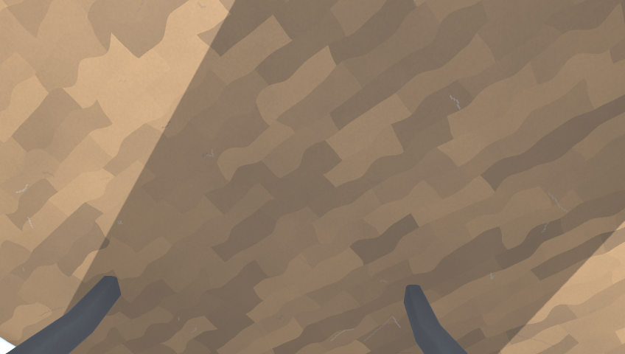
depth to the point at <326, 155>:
0.12 metres
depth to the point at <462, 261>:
0.14 metres
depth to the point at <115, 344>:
0.16 metres
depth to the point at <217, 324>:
0.16 metres
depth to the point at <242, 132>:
0.12 metres
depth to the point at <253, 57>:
0.11 metres
